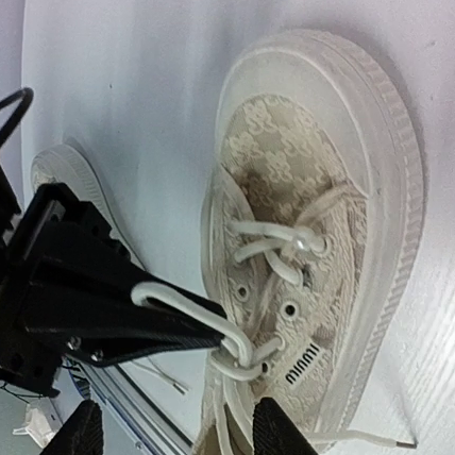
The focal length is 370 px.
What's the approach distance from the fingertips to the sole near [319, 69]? Something like 2.8 inches.
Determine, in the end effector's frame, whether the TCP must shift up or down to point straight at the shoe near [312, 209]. It's up.
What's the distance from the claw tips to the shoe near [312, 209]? The shoe near [312, 209] is 3.5 inches away.
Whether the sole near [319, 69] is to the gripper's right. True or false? true
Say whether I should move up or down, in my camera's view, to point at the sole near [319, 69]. I'd say up.
